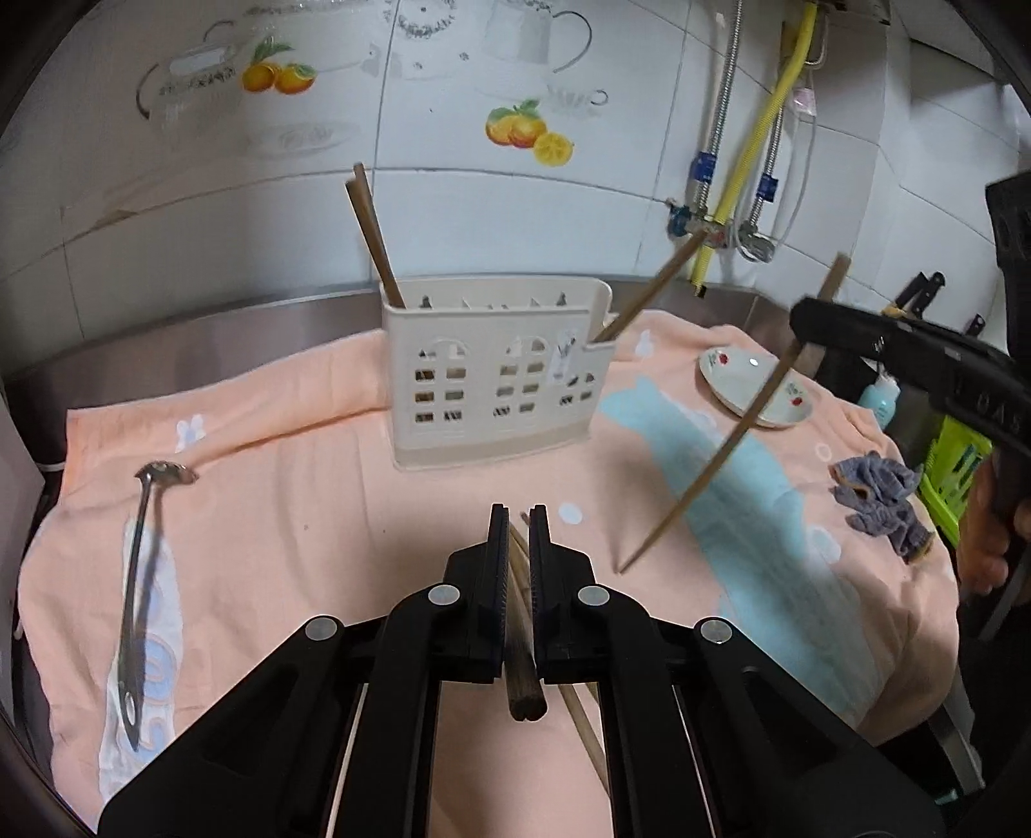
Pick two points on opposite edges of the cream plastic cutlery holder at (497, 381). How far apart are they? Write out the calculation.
Actual span ≈ 15.5 cm
Edge pixels: (495, 275), (507, 457)
Span in pixels = √((507 − 495)² + (457 − 275)²) = 182 px
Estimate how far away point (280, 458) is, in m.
0.294
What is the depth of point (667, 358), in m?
0.535
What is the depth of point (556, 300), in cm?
34.1
